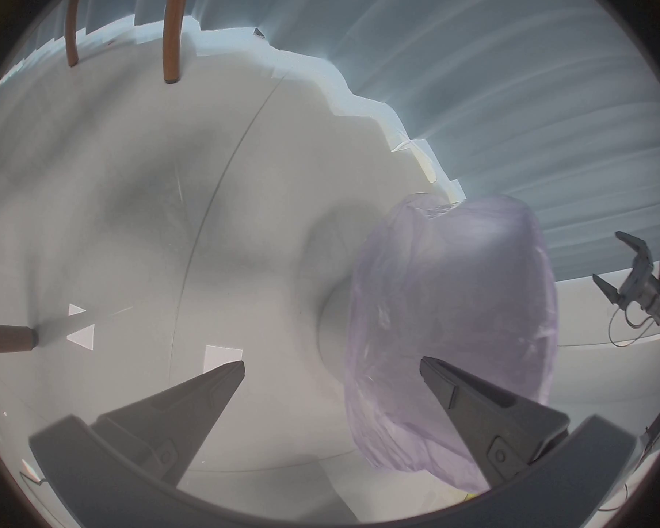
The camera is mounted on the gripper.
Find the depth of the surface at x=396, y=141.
46.8 centimeters
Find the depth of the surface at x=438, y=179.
57.5 centimeters
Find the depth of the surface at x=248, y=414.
18.4 centimeters
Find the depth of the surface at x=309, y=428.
22.1 centimeters
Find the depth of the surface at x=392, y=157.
43.5 centimeters
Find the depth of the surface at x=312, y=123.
30.4 centimeters
